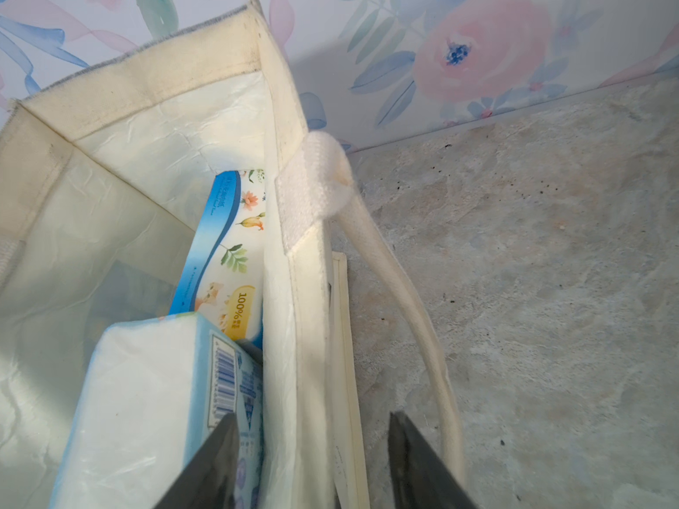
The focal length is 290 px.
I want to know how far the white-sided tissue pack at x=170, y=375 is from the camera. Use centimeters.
The white-sided tissue pack at x=170, y=375 is at a depth of 12.6 cm.
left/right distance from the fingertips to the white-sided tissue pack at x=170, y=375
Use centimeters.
The off-center distance of the white-sided tissue pack at x=170, y=375 from the gripper centerline is 6.5 cm to the left.
